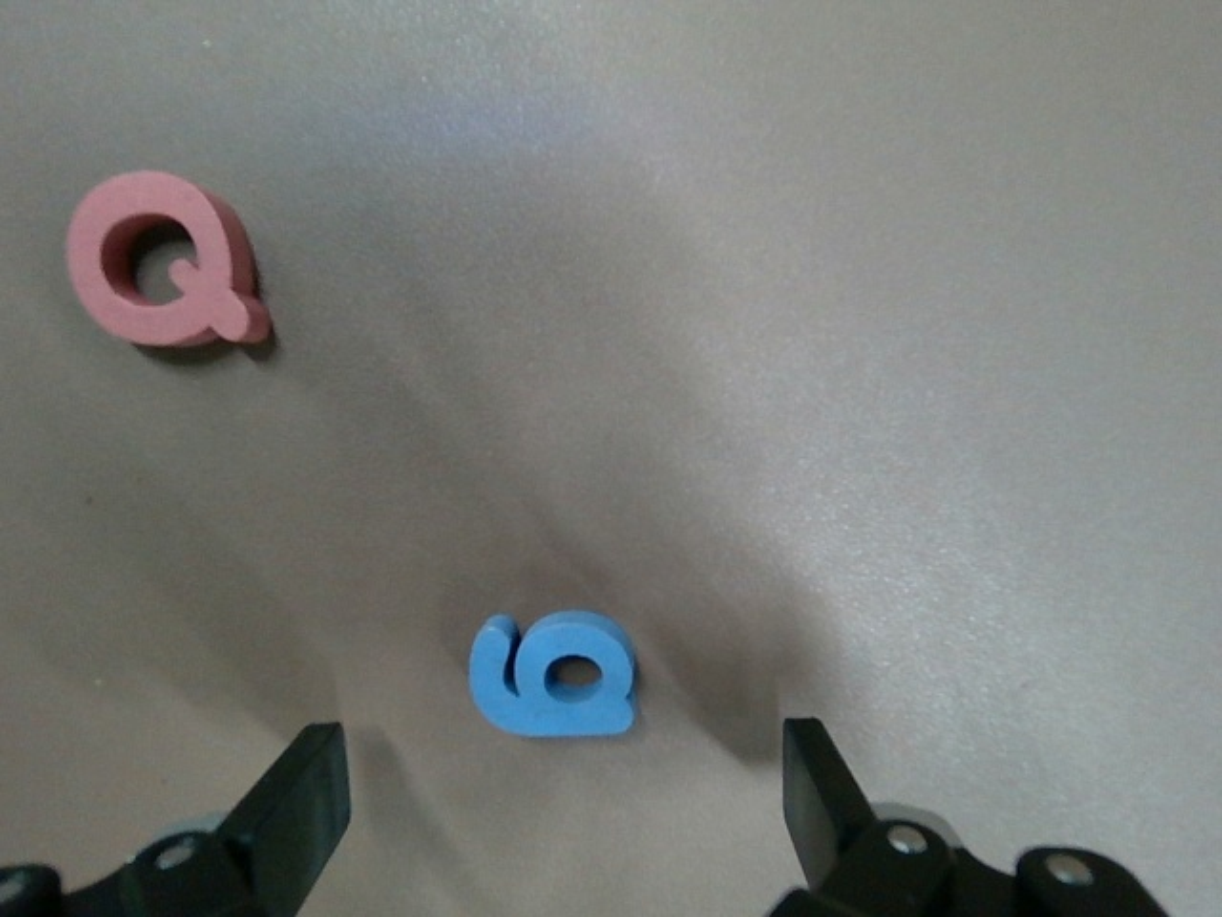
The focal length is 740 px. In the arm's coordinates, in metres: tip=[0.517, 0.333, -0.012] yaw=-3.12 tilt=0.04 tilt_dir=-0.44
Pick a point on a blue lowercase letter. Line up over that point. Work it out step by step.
Blue lowercase letter: at (556, 673)
Where the gripper would land: (566, 730)
Error right in the picture ≈ -0.001 m
Error up in the picture ≈ 0.017 m
Picture right, in the arm's axes = (cos(yaw), sin(yaw)) = (cos(-3.12), sin(-3.12)) = (-1.000, -0.022)
Picture up, in the arm's axes = (-sin(yaw), cos(yaw)) = (0.022, -1.000)
Move = error right × picture right + error up × picture up = -0.001 × (-1.000, -0.022) + 0.017 × (0.022, -1.000) = (0.001, -0.017) m
Target = tip + move = (0.517, 0.333) + (0.001, -0.017) = (0.518, 0.316) m
Distance to move = √(0.001² + (-0.017)²) = 0.017 m
Lined up already (within 0.02 m)? 0.017 < 0.02, so yes
